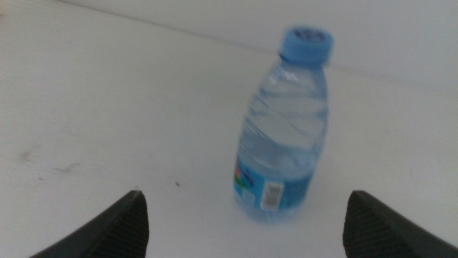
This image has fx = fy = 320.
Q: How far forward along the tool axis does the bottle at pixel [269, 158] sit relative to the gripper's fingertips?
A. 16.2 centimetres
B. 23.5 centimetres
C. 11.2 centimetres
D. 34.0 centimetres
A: C. 11.2 centimetres
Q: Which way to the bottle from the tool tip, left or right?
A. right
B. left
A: A. right
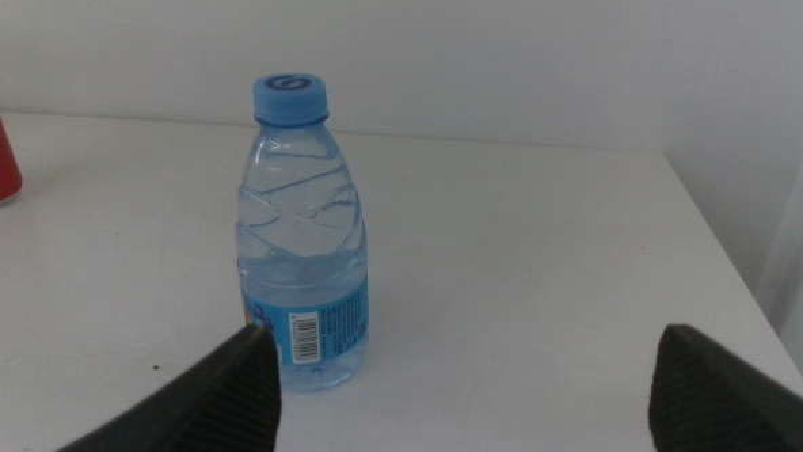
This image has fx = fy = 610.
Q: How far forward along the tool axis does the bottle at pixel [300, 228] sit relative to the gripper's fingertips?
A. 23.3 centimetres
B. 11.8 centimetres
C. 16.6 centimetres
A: C. 16.6 centimetres
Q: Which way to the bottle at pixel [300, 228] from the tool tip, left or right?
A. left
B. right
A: A. left
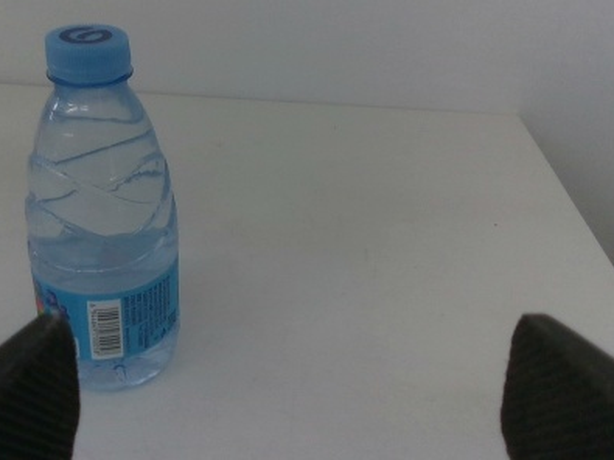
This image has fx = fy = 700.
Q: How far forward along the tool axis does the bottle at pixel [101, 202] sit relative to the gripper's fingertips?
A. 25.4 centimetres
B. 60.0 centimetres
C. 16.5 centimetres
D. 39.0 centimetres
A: C. 16.5 centimetres
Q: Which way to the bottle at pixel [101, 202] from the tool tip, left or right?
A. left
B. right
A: A. left
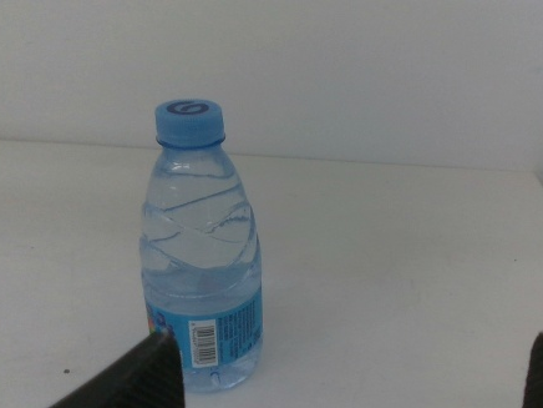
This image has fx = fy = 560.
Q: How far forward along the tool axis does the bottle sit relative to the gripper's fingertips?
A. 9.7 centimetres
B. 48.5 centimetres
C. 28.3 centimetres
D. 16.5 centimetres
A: D. 16.5 centimetres
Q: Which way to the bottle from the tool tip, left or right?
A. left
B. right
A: A. left
